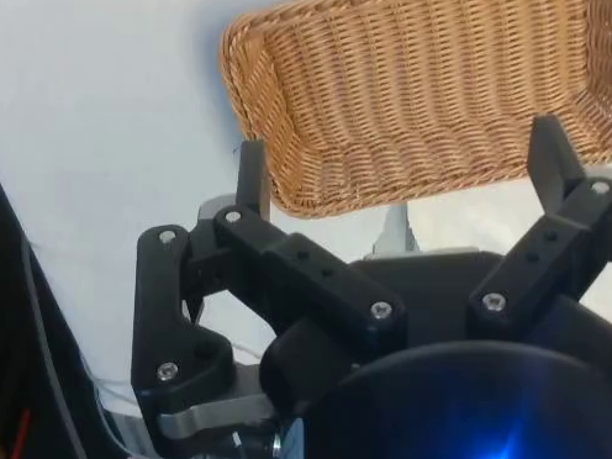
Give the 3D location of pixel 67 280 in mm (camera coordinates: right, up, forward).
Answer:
(-252, -54, 791)

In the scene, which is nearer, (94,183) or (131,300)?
(94,183)

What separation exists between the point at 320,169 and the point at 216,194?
0.372ft

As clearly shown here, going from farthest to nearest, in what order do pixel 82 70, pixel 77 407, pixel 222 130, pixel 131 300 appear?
pixel 77 407 → pixel 131 300 → pixel 222 130 → pixel 82 70

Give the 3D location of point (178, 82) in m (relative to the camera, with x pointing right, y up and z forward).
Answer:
(-0.105, 0.121, 0.619)

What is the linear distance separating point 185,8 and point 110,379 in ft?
1.69

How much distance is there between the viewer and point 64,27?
0.58 meters

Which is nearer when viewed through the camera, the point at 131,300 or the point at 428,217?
the point at 428,217

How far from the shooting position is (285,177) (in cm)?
62.6

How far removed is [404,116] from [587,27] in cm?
15.2

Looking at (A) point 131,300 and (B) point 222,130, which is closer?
(B) point 222,130

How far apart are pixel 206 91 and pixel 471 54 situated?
0.21m

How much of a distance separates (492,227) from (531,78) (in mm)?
178

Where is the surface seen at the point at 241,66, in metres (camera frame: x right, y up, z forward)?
(-0.047, 0.118, 0.543)

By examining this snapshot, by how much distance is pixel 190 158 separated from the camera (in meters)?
0.68

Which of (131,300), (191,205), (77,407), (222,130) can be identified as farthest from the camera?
(77,407)

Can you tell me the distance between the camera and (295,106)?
0.62 meters

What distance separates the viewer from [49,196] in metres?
0.71

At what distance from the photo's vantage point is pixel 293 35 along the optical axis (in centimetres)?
57.5

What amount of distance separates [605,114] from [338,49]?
0.710ft

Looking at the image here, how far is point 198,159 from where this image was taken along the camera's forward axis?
2.219 feet

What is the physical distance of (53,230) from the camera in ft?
2.42

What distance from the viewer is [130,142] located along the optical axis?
0.66m
